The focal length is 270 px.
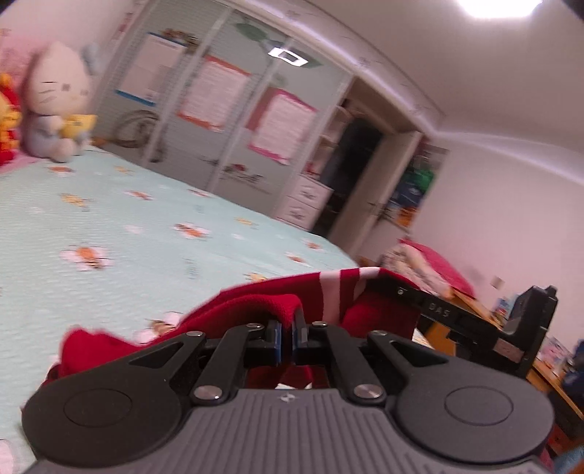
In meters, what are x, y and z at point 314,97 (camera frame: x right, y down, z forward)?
(0.259, -1.435, 2.302)

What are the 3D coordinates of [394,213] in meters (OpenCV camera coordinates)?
(1.292, -0.421, 3.107)

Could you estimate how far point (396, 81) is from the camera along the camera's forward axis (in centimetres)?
238.5

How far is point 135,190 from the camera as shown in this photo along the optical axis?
1.059 m

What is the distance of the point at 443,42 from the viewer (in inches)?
60.56

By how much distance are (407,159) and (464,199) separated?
0.814 m

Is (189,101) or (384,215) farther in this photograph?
(384,215)

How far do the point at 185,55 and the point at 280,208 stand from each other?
1.769 meters

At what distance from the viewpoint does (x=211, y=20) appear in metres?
1.712

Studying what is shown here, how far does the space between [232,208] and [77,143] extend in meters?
0.956

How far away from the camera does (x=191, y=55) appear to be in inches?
72.06

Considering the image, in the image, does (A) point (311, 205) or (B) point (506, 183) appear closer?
(B) point (506, 183)

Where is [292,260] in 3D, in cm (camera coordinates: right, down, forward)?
(2.3, 6.0, 126.9)

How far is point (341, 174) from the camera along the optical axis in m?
3.825

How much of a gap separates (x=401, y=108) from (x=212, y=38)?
82.63 inches

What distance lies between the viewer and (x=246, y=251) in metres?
1.103

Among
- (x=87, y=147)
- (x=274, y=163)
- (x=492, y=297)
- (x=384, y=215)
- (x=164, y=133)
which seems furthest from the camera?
(x=384, y=215)

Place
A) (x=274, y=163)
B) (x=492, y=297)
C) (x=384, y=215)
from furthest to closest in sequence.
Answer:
(x=384, y=215) > (x=274, y=163) > (x=492, y=297)

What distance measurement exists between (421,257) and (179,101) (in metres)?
2.393

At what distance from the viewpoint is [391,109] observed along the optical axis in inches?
104.70

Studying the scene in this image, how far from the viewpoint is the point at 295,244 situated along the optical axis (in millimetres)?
1519

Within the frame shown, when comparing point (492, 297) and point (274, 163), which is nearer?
point (492, 297)

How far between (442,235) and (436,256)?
1.888ft
